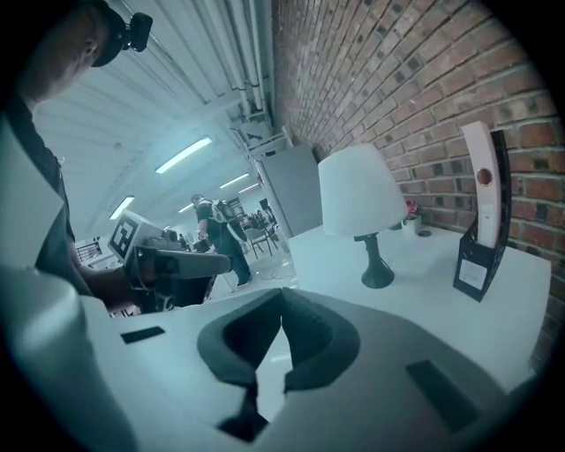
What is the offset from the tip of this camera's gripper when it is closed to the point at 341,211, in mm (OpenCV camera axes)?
(127, -81, 146)

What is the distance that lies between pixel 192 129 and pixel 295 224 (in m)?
2.336

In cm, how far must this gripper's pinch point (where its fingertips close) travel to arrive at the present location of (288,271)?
200.5

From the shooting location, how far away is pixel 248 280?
2183 millimetres

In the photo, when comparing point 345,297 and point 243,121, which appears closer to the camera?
point 345,297

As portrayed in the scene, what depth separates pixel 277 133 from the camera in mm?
2356

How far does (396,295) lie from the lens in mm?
250

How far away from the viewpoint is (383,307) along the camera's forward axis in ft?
0.796

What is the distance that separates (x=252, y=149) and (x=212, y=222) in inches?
47.85

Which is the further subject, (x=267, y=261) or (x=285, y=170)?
(x=267, y=261)

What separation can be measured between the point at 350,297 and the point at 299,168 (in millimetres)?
1138

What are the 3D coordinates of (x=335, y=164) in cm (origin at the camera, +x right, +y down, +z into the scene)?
(11.0, -12.2, 24.4)

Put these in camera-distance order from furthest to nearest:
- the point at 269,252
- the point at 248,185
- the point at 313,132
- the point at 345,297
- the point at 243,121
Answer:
the point at 248,185 → the point at 269,252 → the point at 243,121 → the point at 313,132 → the point at 345,297

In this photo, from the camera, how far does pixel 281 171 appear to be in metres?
1.184

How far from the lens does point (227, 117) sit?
193.0cm

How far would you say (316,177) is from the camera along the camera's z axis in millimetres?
1213

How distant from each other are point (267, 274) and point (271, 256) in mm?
732

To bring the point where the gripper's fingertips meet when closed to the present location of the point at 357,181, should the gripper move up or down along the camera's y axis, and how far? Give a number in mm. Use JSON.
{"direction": "up", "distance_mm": 135}

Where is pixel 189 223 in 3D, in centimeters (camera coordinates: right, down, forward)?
(-269.9, -4.4, 346.9)

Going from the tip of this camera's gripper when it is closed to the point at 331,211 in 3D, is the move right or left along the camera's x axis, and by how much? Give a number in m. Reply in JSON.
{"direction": "right", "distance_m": 0.116}

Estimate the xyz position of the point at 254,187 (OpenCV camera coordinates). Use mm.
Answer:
(-746, -1058, 3624)

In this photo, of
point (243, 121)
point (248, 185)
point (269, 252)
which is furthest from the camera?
point (248, 185)

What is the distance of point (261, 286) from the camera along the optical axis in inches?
73.69

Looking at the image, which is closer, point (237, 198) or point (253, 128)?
point (253, 128)

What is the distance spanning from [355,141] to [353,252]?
63.1 cm

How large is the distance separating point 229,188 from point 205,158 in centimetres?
104.5

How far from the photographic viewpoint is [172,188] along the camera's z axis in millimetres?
3167
